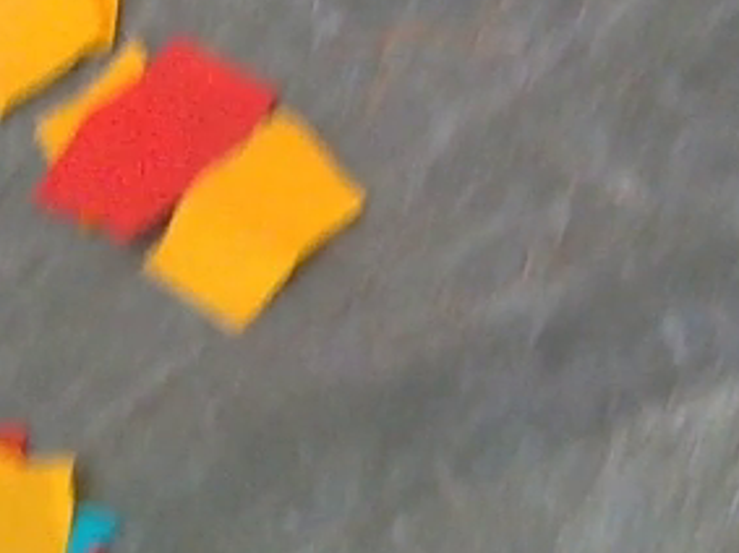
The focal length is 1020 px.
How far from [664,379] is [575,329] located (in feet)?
0.077

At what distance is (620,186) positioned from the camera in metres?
0.254

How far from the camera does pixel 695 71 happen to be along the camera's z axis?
260 millimetres

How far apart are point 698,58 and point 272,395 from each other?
14.0 centimetres

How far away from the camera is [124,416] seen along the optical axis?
0.268 m

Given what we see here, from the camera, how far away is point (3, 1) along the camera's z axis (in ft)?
1.111

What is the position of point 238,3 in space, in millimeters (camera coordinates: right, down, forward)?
(-40, -84, 312)

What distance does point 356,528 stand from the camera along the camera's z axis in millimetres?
240

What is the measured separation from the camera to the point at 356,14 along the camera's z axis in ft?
0.976

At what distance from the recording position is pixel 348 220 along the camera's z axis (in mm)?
271

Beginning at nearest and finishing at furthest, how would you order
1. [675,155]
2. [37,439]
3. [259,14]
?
1. [675,155]
2. [37,439]
3. [259,14]

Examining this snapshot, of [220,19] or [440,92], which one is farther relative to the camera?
[220,19]

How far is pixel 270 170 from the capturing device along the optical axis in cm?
28.2

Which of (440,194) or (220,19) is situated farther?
(220,19)

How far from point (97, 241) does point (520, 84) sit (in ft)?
0.414

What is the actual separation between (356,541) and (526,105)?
119mm

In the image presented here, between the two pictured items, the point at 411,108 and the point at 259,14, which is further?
the point at 259,14

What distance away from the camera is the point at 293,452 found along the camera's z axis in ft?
0.825

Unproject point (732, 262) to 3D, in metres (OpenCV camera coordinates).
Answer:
(0.086, -0.003, 0.238)

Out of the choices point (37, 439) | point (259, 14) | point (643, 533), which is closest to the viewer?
point (643, 533)

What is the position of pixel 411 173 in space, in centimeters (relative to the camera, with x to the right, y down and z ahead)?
(1.1, -2.8, 27.2)

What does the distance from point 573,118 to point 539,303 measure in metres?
0.052

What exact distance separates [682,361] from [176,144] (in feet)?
0.501
